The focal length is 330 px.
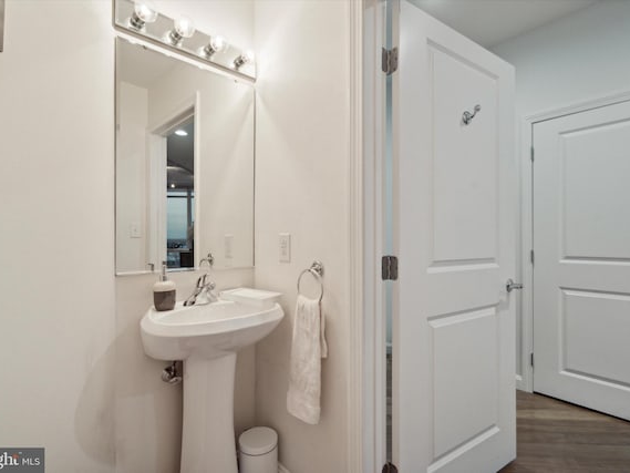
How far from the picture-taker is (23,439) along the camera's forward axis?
3.82ft

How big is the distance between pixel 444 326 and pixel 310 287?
58 centimetres

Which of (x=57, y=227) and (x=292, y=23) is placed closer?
(x=57, y=227)

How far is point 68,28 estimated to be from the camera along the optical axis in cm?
126

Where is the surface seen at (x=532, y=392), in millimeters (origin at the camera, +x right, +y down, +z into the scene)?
(1631, 1171, 2476)

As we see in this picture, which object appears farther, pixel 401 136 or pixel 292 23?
pixel 292 23

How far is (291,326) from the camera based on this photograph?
5.07 feet

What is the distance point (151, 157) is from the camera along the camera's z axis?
58.6 inches

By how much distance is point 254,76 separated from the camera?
1.79 m

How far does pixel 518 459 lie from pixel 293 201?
1.76 meters

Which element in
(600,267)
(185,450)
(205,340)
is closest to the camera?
(205,340)

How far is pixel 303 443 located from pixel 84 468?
2.76 ft

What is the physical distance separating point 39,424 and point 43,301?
427mm

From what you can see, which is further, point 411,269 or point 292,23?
point 292,23

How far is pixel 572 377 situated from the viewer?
2.27m

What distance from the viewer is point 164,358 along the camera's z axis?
125 cm

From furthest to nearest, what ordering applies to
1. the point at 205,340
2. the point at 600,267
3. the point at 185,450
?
the point at 600,267, the point at 185,450, the point at 205,340

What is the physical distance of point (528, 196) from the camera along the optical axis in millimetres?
2476

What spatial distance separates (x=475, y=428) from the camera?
4.88 ft

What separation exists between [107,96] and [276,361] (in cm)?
136

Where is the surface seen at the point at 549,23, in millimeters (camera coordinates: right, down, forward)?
(1678, -1518, 2351)

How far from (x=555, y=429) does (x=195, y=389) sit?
211cm

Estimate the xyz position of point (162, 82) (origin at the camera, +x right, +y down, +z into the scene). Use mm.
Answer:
(-677, -684, 1503)
